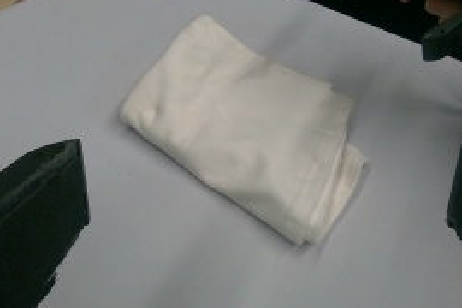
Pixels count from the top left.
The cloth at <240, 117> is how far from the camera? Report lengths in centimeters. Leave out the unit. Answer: 31.5
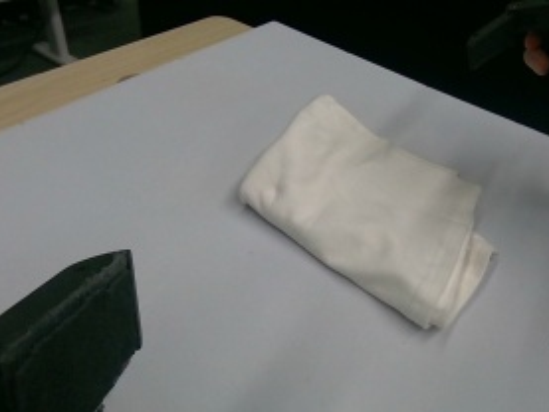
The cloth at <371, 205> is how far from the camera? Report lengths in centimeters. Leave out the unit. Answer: 34.5
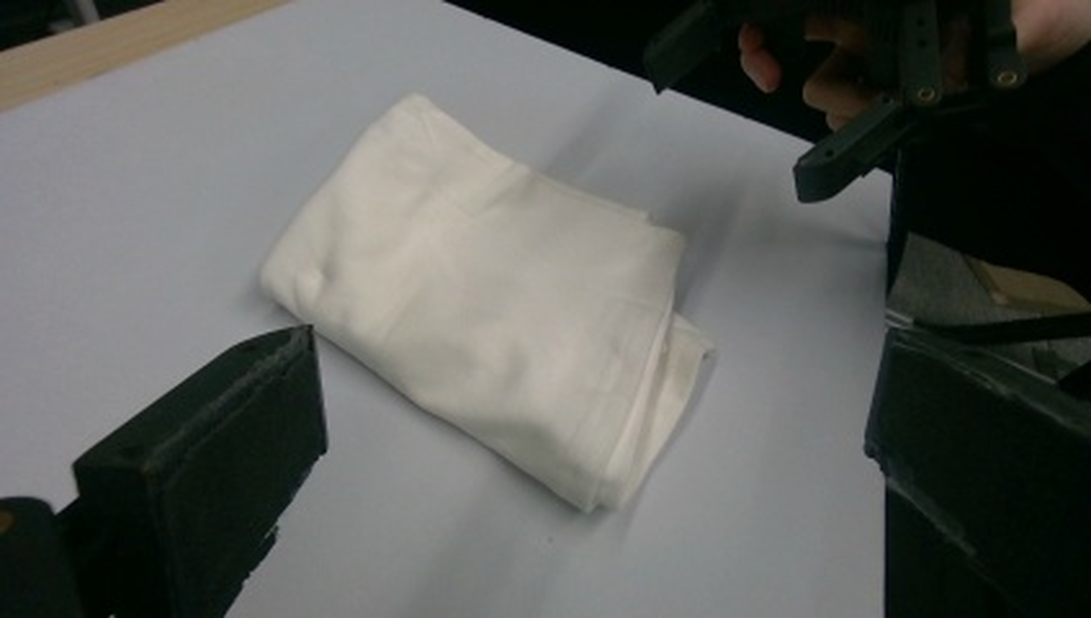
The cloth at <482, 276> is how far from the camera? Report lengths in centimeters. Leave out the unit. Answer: 26.3
